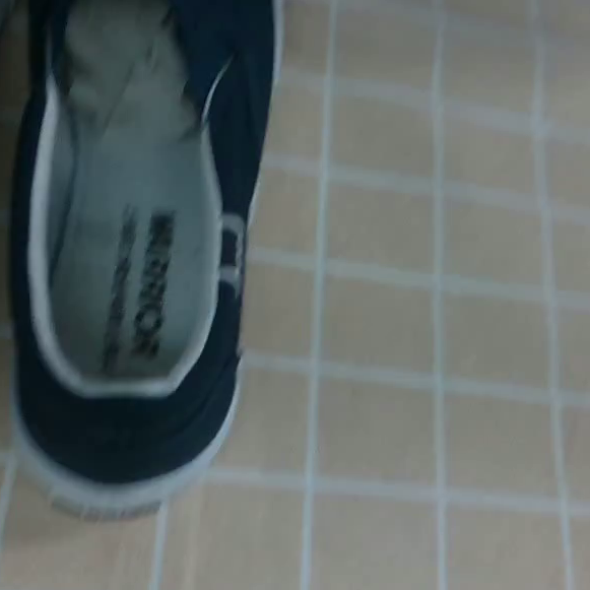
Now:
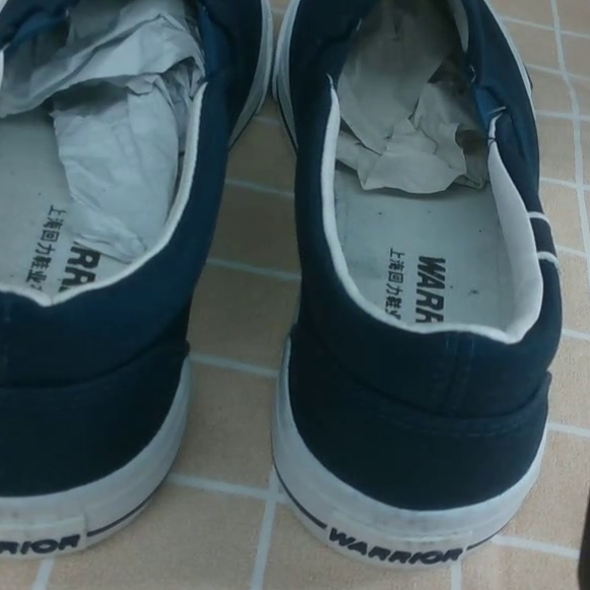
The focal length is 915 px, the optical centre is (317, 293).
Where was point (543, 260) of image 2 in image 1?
[222, 281]
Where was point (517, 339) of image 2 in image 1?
[174, 388]
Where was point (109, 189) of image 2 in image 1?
out of view
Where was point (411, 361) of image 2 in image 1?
[91, 406]
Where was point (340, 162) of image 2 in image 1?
[79, 116]
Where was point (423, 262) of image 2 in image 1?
[155, 221]
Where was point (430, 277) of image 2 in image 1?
[157, 242]
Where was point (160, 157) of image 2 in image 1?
out of view
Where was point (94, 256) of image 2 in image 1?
out of view
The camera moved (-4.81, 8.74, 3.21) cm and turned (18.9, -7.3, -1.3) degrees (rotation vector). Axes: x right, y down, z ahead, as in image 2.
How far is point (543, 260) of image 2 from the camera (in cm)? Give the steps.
Same point in image 1: (222, 281)
Lens distortion: small
Corrected for the turn = (222, 281) rotated by (-18.9, 7.3, 1.3) degrees = (335, 592)
Shift in y = 592 - 260 = 332 px
Pixels from centre = 592 - 293 = 299 px
Depth = (focal length · move down - pixels from centre · move ahead) / shift = (915 · 8.74 - 299 · 3.21) / 332 = (7997.1 - 959.79) / 332 = 7037.31 / 332 = 21.2 cm
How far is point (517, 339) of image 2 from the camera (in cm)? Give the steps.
Same point in image 1: (174, 388)
Lens distortion: small
Corrected for the turn = (174, 388) rotated by (-18.9, 7.3, 1.3) degrees = (279, 711)
Shift in y = 711 - 339 = 372 px
Pixels from centre = 711 - 293 = 418 px
Depth = (focal length · move down - pixels from centre · move ahead) / shift = (915 · 8.74 - 418 · 3.21) / 372 = (7997.1 - 1341.78) / 372 = 6655.32 / 372 = 17.9 cm
